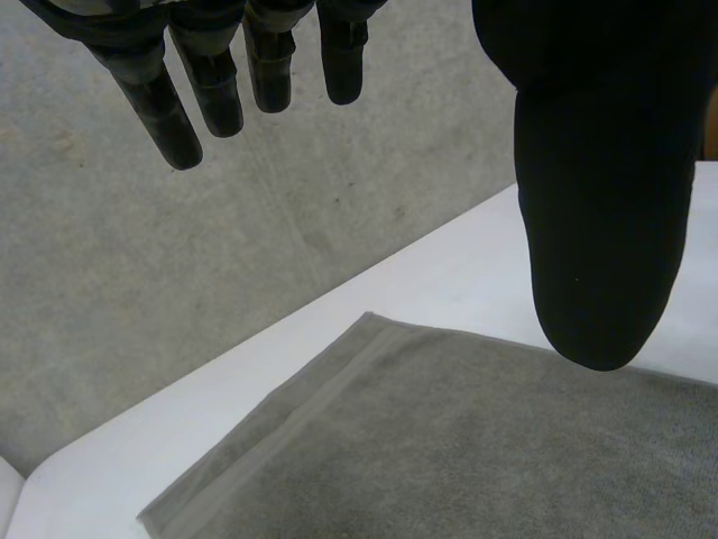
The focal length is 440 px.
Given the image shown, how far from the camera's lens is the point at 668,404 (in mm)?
382

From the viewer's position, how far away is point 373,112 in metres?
0.82

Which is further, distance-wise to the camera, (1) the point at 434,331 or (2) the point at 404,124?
(2) the point at 404,124

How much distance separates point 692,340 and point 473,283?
298 millimetres

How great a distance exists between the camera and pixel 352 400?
53.8 cm

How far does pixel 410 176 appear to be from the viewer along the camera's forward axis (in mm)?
885

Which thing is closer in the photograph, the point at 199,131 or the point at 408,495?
the point at 408,495

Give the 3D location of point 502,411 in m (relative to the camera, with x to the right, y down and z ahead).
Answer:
(0.142, 0.139, 0.440)

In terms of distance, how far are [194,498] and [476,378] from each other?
0.34 metres

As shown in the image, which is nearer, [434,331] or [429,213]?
[434,331]

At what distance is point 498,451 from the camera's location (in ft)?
1.32

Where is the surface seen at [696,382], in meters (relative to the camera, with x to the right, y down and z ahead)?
(0.301, 0.098, 0.391)

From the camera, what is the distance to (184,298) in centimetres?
74.7

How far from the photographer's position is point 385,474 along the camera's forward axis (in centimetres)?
42.5

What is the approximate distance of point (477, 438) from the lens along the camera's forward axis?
42.2 centimetres

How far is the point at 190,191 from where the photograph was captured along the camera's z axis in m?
0.71

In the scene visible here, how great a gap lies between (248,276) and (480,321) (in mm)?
415

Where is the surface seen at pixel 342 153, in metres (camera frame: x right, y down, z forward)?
(-0.032, -0.221, 0.810)

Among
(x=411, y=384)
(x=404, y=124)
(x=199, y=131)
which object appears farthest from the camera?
(x=404, y=124)

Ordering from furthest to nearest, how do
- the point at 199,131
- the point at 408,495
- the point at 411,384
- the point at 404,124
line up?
1. the point at 404,124
2. the point at 199,131
3. the point at 411,384
4. the point at 408,495

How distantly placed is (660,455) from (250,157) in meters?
0.67

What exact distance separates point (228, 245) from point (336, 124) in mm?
289

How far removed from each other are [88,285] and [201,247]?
17.8 centimetres
